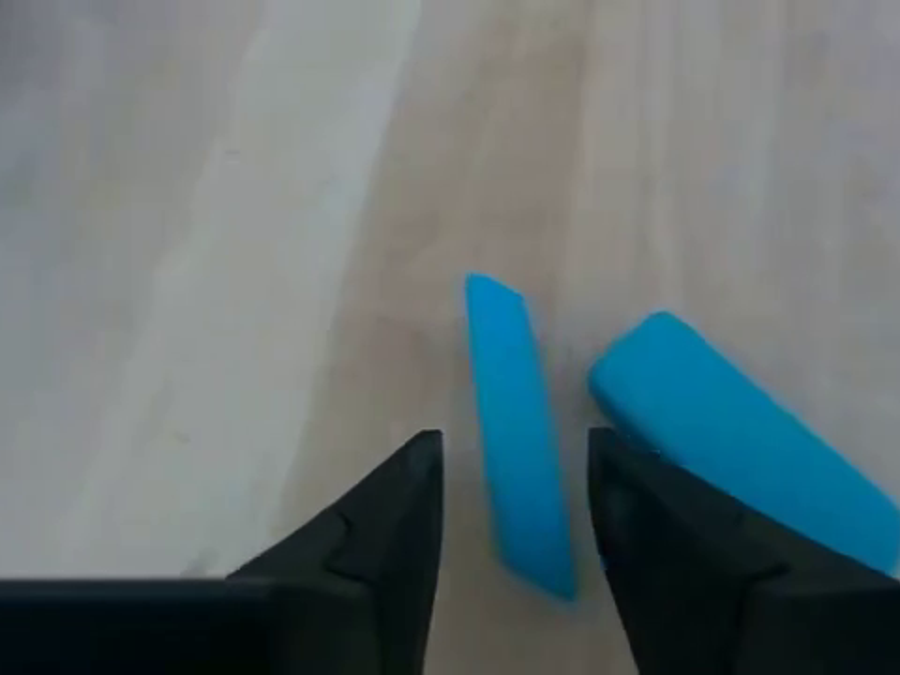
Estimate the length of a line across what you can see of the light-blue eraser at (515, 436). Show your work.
Actual size ~ 1.4 cm
Endpoints: (482, 442), (554, 431)
Apparent size = sqrt((554 - 482)**2 + (442 - 431)**2) = 73 px
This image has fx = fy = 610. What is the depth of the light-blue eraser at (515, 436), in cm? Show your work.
Distance from the camera = focal length * actual size / apparent size = 610 * 1.4 / 73 = 11.7 cm
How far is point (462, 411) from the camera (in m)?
0.12
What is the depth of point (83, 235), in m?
0.16
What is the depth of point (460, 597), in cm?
11.2
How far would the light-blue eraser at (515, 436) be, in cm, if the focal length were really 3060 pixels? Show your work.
Distance from the camera = focal length * actual size / apparent size = 3060 * 1.4 / 73 = 58.7 cm
